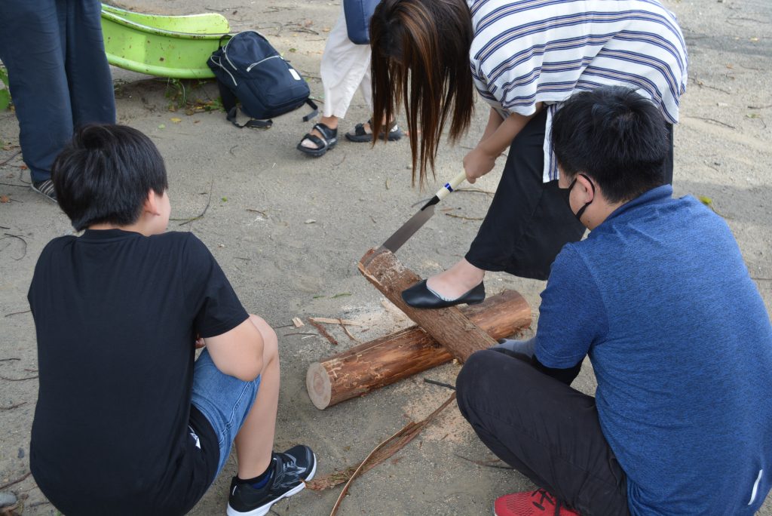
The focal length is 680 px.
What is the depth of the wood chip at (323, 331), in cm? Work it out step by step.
Opposite edges: (309, 317), (337, 345)
Real size ~ 16.5 cm
Apparent size = sqrt((337 - 309)**2 + (345 - 317)**2) = 40 px
Depth = focal length * real size / apparent size = 680 * 16.5 / 40 = 280.5 cm
